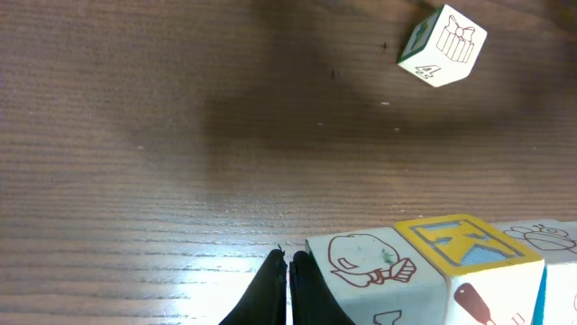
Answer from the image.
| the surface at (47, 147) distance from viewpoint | 0.149 meters. |
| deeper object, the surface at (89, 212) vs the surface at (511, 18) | The surface at (511, 18). |
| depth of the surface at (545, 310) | 0.089 meters. |
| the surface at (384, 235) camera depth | 0.101 meters. |
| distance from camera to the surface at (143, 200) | 0.158 meters. |
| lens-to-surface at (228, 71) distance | 0.164 meters. |
